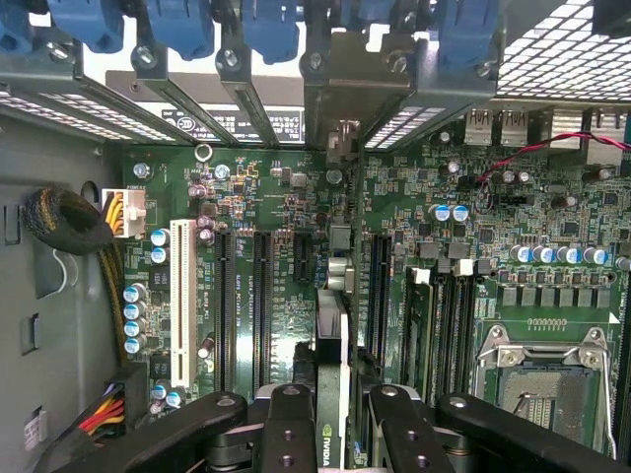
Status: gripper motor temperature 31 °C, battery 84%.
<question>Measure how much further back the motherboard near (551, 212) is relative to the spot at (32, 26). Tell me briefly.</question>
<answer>I'd say 119 mm.</answer>
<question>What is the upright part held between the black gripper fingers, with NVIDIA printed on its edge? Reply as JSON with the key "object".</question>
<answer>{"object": "graphics card"}</answer>
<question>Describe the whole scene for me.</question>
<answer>The photo looks into an open computer case with a green motherboard full of slots, capacitors and connectors. Black gripper fingers reach in from the bottom around a card standing upright near the middle. Blue latches and metal slot covers run along the top, and a dark braided cable is on the left.</answer>
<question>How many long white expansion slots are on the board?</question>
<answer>There is one long white slot.</answer>
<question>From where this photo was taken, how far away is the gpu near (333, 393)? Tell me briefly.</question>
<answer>I'd estimate 135 mm.</answer>
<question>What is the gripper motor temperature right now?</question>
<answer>It is 31 °C.</answer>
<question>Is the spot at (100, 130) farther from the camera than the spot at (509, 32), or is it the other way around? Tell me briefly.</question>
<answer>The spot at (100, 130).</answer>
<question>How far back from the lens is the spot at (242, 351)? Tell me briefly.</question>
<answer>That's 209 mm.</answer>
